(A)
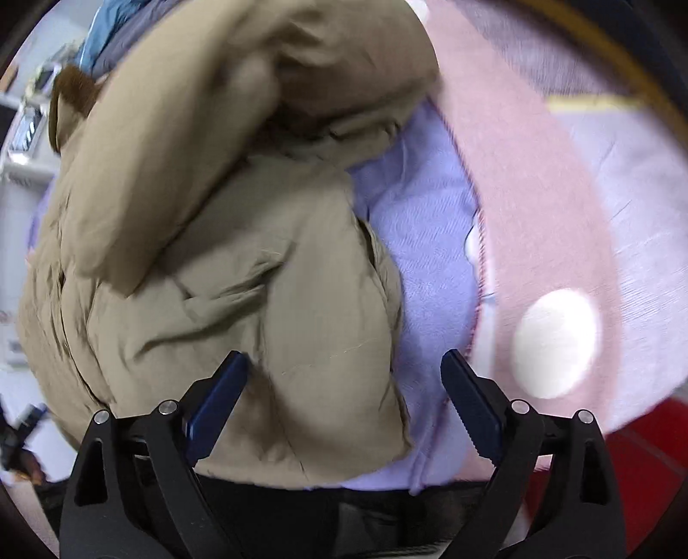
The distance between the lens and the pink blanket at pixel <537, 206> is 14.8 centimetres.
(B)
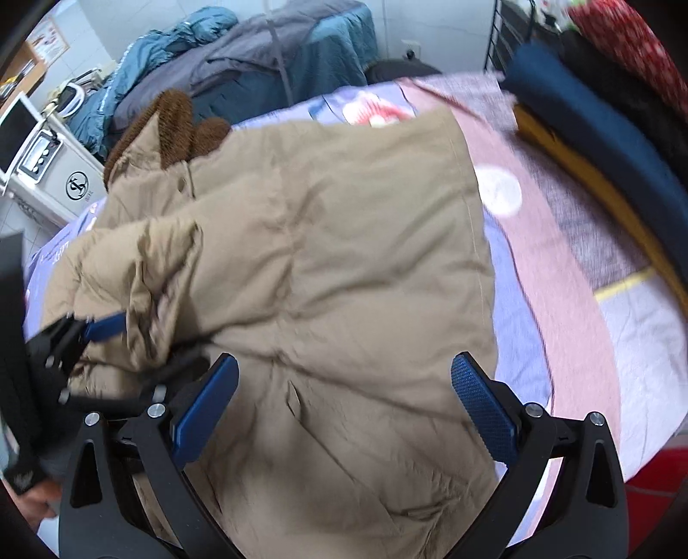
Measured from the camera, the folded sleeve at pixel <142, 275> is 16.6 centimetres away.
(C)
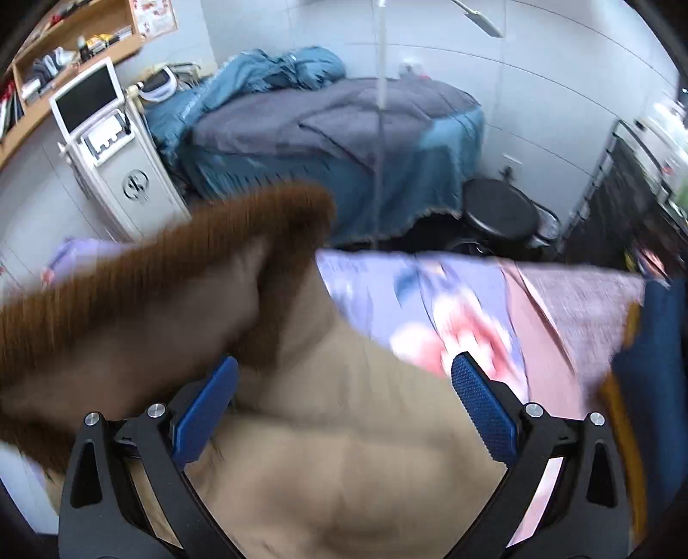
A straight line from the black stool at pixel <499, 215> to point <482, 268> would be 53.6 centimetres long.
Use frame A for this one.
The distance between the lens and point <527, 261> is 14.9 centimetres.
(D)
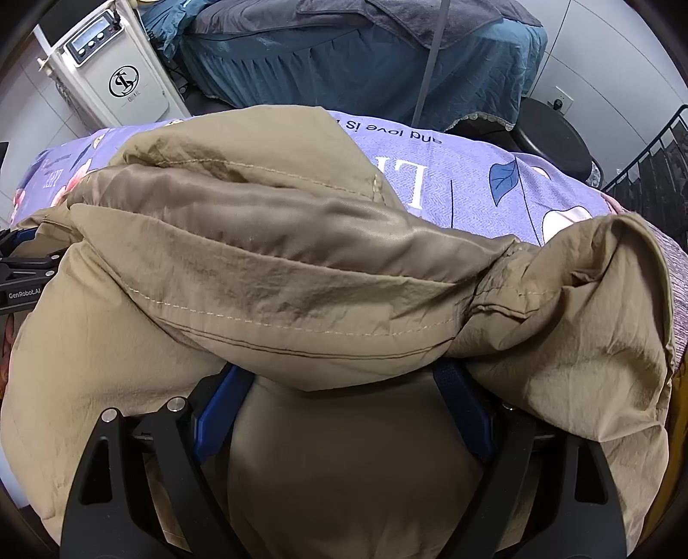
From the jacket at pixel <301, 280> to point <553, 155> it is 76.4 centimetres.
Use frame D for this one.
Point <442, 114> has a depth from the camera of 49.5 centimetres.
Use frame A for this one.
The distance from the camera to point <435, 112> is 16.5 centimetres.
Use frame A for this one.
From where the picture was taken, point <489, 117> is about 15.6 centimetres away.
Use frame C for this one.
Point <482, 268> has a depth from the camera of 34.8 centimetres.
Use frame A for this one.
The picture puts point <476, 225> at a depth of 15.7 centimetres.
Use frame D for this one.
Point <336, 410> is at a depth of 9.7 centimetres.
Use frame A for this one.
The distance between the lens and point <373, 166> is 16.9 centimetres.
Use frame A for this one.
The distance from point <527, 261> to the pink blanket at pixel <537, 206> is 4.2 centimetres.
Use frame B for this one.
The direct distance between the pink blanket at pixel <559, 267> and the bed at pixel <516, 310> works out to 8.4 centimetres.
